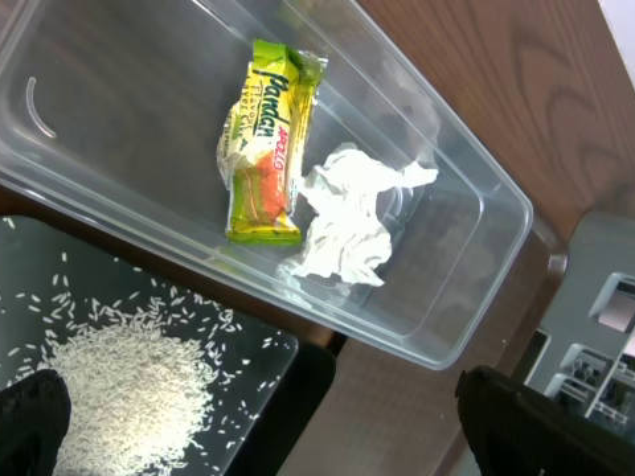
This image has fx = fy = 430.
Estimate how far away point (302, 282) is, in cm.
33.6
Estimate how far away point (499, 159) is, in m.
0.432
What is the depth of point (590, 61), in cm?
46.1
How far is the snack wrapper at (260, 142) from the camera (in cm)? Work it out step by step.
Real size ≈ 5.1 cm
Endpoints: (221, 137), (303, 149)
Size in pixels = √((303 - 221)² + (149 - 137)²) = 83 px
Depth = focal length · real size / size in pixels = 430 · 5.1 / 83 = 26.4 cm
